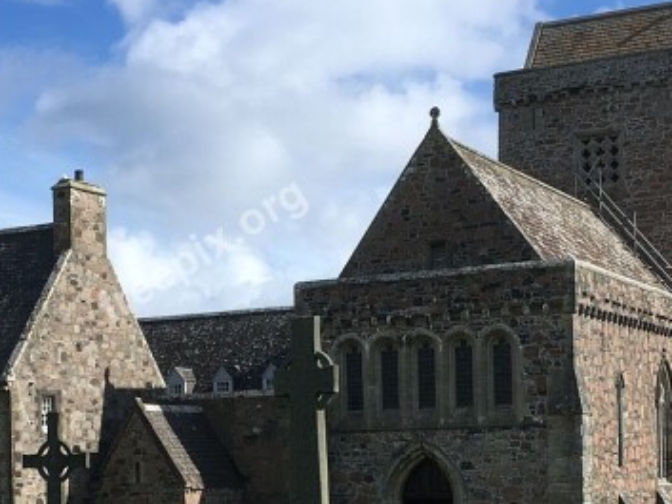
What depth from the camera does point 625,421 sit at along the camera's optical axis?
4096 centimetres

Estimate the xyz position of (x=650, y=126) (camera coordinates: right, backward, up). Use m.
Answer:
(11.02, -53.24, 4.39)

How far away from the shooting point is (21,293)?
44626mm

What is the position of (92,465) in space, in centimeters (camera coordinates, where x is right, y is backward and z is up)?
(-719, -4324, -629)

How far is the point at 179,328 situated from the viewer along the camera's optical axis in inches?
2430

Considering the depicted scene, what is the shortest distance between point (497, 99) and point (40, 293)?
19749 millimetres

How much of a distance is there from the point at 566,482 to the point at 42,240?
1841 centimetres

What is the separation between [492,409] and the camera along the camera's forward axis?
1513 inches

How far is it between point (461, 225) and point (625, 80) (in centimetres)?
1530

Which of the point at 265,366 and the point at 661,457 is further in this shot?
the point at 265,366

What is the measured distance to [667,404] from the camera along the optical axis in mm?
45130

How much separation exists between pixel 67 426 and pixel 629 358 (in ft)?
54.1

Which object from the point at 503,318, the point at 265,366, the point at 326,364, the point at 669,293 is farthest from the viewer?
the point at 265,366

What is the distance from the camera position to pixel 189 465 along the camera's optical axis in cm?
4124

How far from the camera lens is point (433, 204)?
136 ft

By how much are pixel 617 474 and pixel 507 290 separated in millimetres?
6047

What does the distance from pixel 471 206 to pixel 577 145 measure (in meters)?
14.3

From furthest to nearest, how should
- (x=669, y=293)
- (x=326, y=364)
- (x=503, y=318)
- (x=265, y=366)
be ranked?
1. (x=265, y=366)
2. (x=669, y=293)
3. (x=503, y=318)
4. (x=326, y=364)

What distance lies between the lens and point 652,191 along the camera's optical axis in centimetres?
5320

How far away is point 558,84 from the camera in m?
54.2

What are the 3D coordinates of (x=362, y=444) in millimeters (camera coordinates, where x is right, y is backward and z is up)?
(719, -39942, -5189)

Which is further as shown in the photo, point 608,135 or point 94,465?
point 608,135

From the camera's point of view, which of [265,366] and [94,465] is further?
[265,366]
